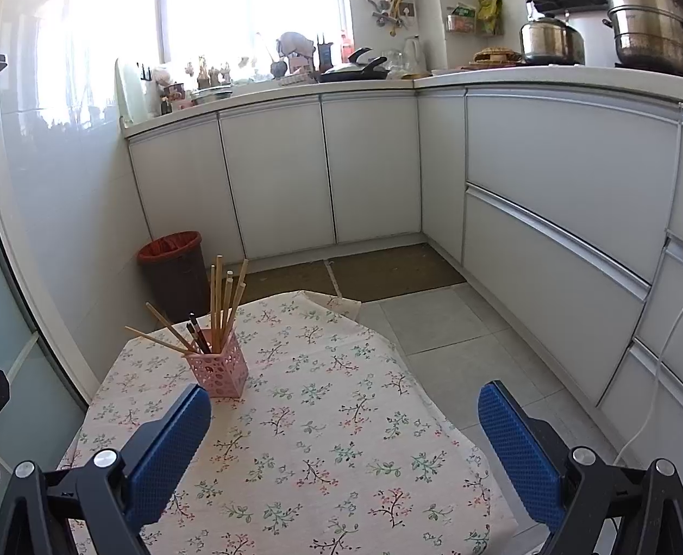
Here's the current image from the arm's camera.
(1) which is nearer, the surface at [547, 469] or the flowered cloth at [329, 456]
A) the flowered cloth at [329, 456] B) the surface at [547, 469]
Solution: B)
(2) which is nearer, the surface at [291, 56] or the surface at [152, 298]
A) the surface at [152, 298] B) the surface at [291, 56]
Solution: A)
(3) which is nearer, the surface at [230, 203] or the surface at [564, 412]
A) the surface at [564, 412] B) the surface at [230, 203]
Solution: A)
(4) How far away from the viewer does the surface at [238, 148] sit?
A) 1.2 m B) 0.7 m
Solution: A)
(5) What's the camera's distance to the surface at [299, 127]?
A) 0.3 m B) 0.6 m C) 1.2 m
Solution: C)
